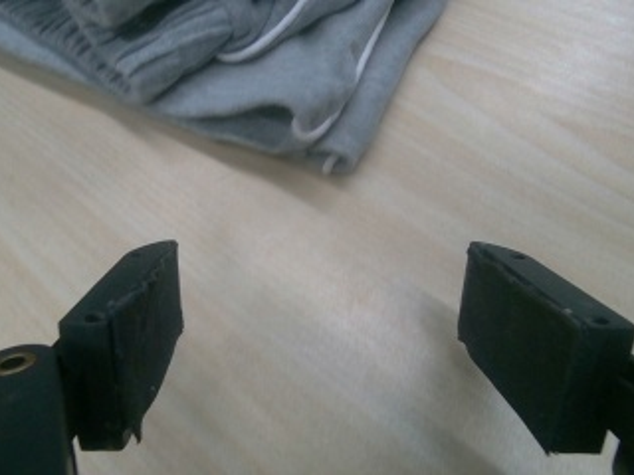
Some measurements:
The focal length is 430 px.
Q: Quick one: depth of the spot at pixel 66,40? Measure in cm. Number only.
A: 16.1
Q: what depth is the spot at pixel 125,173 at
Measure in cm. Number only.
A: 14.5
Q: Is the spot at pixel 345,236 further back in the scene than the spot at pixel 599,335? (yes/no)
A: Yes.
Q: Is the spot at pixel 119,285 out past 4.6cm from the camera? (yes/no)
A: Yes.
Q: How much distance separates the camera from the spot at pixel 599,198? Measure in cm. Number only.
A: 13.6
Q: Estimate the camera's range to the spot at pixel 526,113. Measure in cm. Number only.
A: 15.2
Q: Can you estimate how far the spot at pixel 526,113 is from the spot at pixel 345,236? Measure in cm. Number only.
A: 7.7
Q: Distance between the spot at pixel 599,335 and the spot at pixel 125,173 please
Measure in cm. Number only.
A: 13.9
